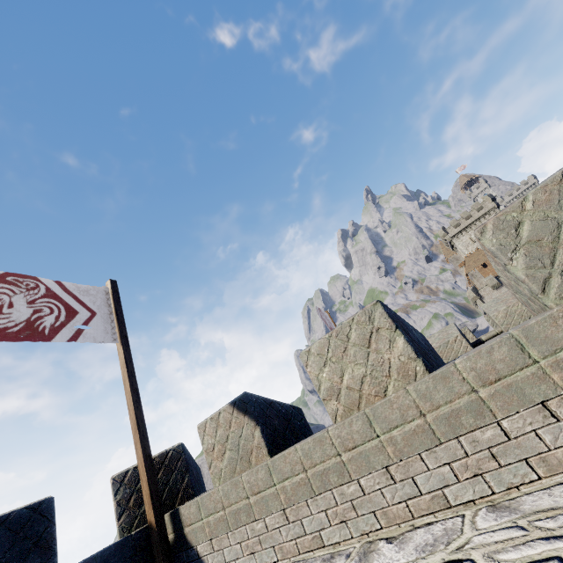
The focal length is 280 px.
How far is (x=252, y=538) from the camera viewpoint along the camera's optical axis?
11.9 feet

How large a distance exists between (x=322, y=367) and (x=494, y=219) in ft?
8.32

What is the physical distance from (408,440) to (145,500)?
432 centimetres

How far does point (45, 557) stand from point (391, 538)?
4.69 metres

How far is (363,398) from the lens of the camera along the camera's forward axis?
3338 millimetres

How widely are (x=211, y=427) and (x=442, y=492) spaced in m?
3.43

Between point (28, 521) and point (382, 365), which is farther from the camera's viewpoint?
point (28, 521)

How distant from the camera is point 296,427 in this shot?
4.72 m

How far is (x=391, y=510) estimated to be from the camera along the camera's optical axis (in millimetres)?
2768

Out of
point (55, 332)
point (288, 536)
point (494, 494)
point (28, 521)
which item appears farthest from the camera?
point (55, 332)

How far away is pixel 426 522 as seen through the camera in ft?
8.39

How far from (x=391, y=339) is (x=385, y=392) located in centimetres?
60

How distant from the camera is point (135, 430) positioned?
4973mm

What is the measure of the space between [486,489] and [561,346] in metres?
1.35

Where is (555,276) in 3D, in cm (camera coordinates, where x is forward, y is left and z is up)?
(253, -246, 4)

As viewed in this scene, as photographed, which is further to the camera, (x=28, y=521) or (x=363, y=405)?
(x=28, y=521)

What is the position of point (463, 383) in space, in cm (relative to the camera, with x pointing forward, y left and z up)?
(258, -166, -94)

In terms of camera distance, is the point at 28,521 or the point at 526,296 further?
the point at 28,521

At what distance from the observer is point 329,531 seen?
3.08 m

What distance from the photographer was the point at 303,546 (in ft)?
10.6

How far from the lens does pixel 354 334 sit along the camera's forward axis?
351 cm

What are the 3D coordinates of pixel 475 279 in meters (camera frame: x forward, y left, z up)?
(55.81, -38.46, 0.44)

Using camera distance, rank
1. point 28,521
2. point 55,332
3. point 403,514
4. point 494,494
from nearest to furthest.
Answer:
1. point 494,494
2. point 403,514
3. point 28,521
4. point 55,332
